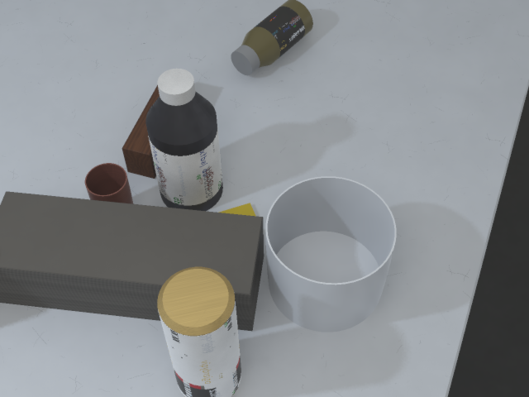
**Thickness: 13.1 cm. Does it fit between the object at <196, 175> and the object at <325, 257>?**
no

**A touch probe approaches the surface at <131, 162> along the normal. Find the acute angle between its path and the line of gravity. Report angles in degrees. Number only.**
90

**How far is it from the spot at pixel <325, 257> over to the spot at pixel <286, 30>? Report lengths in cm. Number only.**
27.3

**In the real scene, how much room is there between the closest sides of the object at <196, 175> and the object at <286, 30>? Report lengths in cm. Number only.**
12.3

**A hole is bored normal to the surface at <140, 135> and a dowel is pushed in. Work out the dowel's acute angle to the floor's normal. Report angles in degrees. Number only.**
0

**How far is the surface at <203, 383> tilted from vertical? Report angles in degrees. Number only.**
0

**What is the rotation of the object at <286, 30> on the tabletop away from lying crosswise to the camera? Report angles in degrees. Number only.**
50

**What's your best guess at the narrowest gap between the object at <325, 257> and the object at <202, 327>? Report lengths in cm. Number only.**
5.5

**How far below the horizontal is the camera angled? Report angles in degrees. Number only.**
54

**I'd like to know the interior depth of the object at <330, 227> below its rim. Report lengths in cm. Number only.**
7.9

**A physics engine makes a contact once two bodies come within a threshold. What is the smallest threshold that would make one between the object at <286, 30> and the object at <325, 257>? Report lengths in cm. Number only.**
20.3

